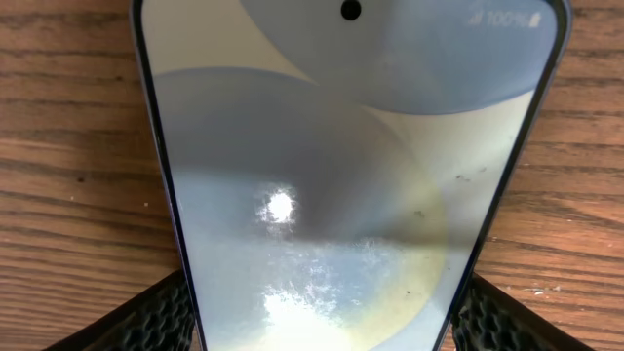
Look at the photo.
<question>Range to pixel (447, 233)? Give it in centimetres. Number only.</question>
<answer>7.4</answer>
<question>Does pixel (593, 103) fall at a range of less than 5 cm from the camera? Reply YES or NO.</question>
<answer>NO</answer>
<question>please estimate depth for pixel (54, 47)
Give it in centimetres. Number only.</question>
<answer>6.4</answer>
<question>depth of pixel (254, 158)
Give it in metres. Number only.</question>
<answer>0.065</answer>
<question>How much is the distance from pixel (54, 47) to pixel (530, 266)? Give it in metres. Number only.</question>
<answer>0.132</answer>
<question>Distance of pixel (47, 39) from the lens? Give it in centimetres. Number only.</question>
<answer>6.4</answer>
